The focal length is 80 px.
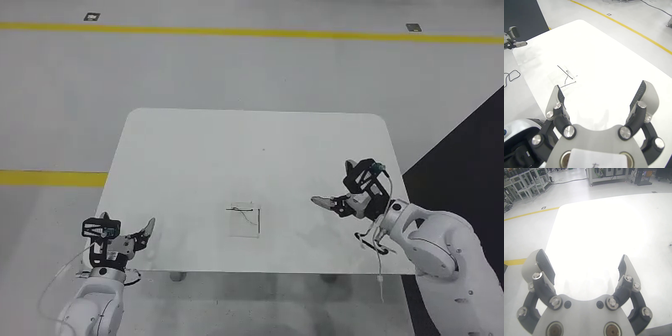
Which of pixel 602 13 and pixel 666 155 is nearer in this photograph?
pixel 666 155

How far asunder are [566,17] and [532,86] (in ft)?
8.450

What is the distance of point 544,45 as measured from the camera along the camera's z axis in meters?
0.520

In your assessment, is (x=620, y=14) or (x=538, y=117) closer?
(x=538, y=117)

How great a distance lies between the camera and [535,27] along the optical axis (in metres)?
1.384

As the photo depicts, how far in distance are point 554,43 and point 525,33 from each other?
1410 millimetres

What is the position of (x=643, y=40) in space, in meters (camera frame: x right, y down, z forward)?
(1.258, -0.976, 1.505)

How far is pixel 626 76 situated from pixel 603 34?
1.245ft

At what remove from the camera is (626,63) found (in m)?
0.416

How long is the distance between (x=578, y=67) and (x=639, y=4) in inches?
165.21

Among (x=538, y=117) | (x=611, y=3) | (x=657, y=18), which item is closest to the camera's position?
(x=538, y=117)

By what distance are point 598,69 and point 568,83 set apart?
0.562 ft

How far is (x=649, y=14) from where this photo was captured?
2.063 metres

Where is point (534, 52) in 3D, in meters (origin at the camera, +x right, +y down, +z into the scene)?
(-0.343, -0.204, 0.496)

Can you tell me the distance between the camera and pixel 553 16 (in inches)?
83.44

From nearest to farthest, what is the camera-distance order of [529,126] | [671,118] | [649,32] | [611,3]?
[671,118], [529,126], [649,32], [611,3]

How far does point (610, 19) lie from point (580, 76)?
7.908 feet

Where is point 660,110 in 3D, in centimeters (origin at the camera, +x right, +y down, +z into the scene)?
(32.2, 11.8, 30.0)

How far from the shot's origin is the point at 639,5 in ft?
7.961

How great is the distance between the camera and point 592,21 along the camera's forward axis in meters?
1.891

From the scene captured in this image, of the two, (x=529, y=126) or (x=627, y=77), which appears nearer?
(x=627, y=77)

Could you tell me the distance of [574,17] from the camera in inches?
79.67

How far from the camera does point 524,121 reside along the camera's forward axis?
0.672 meters
